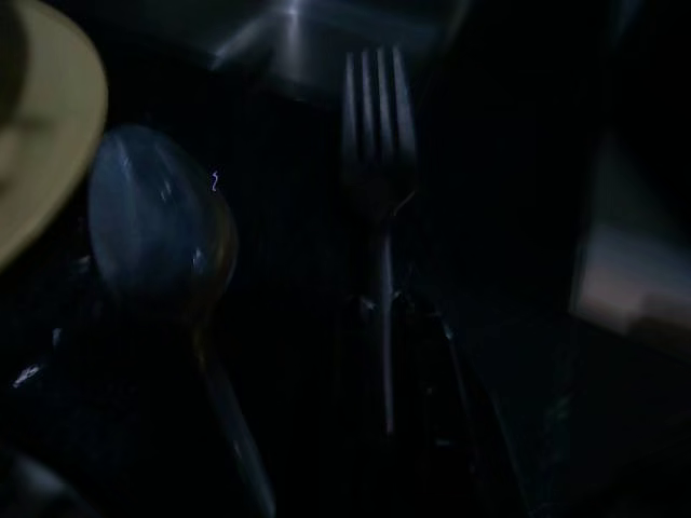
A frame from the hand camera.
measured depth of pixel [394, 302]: 98 mm.
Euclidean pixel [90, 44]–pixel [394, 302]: 171 mm.
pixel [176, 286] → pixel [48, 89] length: 118 mm.
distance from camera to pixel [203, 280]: 112 mm.
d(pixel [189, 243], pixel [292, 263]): 30 mm.
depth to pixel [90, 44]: 179 mm.
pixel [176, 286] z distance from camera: 110 mm.
